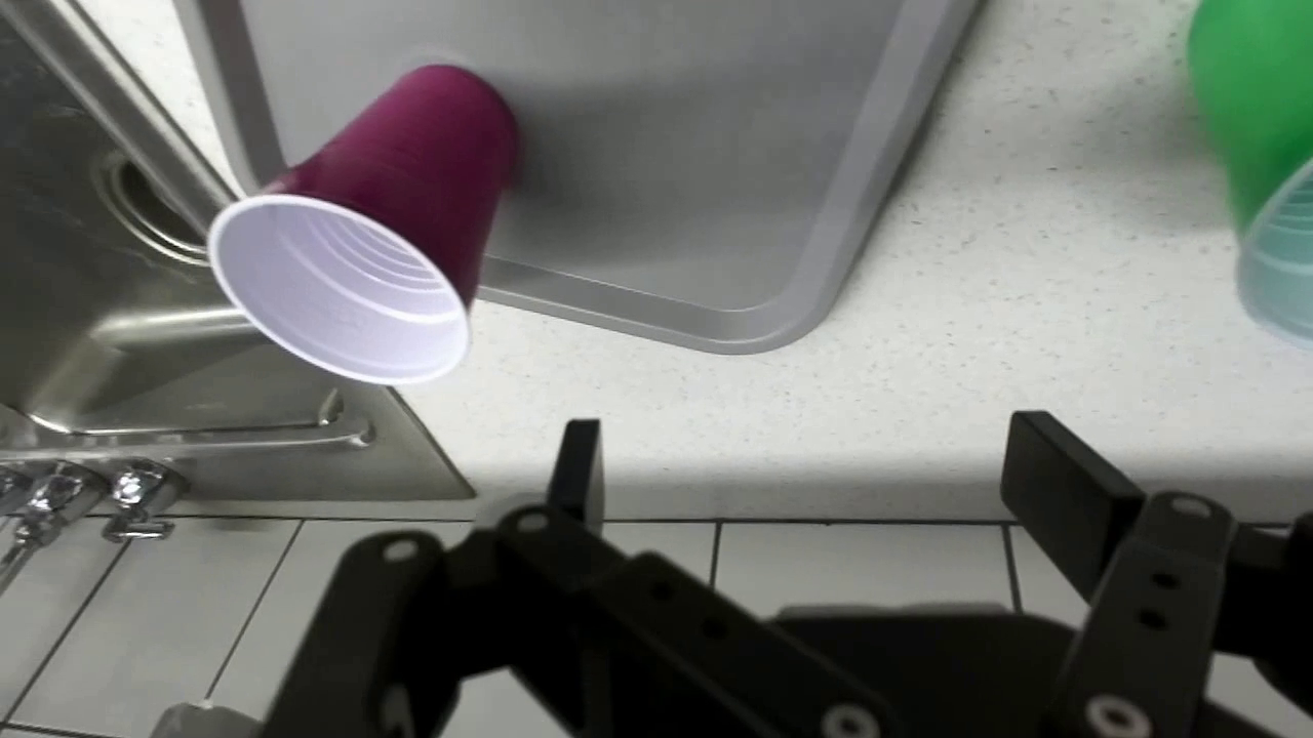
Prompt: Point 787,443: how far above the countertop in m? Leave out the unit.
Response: 0.000

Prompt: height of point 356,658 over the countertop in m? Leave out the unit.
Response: 0.269

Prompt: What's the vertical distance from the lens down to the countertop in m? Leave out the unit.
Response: 0.294

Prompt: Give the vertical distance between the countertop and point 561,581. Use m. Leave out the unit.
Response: 0.254

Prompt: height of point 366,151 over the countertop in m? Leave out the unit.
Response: 0.084

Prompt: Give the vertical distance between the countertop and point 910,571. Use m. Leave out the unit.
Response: 0.038

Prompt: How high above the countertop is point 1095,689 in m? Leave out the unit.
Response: 0.264

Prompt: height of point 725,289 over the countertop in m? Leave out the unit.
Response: 0.000

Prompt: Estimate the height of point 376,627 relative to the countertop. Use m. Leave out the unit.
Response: 0.265

